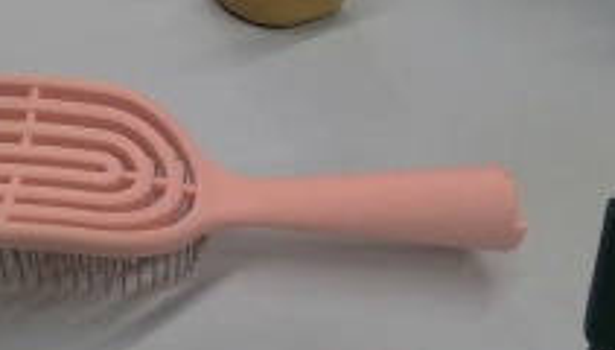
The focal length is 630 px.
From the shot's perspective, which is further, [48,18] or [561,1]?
[561,1]

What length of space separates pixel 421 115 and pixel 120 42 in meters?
0.154

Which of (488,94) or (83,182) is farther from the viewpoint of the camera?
(488,94)

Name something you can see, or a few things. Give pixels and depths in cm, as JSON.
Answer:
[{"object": "pink hairbrush", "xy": [77, 176], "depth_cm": 18.4}]

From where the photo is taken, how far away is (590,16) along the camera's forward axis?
0.465 meters

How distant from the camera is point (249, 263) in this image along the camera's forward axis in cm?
21.6

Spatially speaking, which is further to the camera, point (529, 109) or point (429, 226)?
point (529, 109)

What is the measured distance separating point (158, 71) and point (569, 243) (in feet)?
0.633

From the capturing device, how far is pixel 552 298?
234 mm

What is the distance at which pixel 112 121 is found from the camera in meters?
0.205

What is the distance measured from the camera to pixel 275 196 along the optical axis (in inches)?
8.23

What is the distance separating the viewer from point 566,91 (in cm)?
36.5

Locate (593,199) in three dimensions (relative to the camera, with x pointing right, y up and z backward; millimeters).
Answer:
(119, -11, -288)

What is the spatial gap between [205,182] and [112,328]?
0.054 m

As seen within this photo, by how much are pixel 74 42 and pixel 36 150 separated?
0.456 ft

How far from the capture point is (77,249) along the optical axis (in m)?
0.168

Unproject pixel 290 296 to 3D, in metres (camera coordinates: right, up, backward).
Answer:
(-0.006, -0.040, -0.208)

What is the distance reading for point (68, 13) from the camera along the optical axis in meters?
0.331
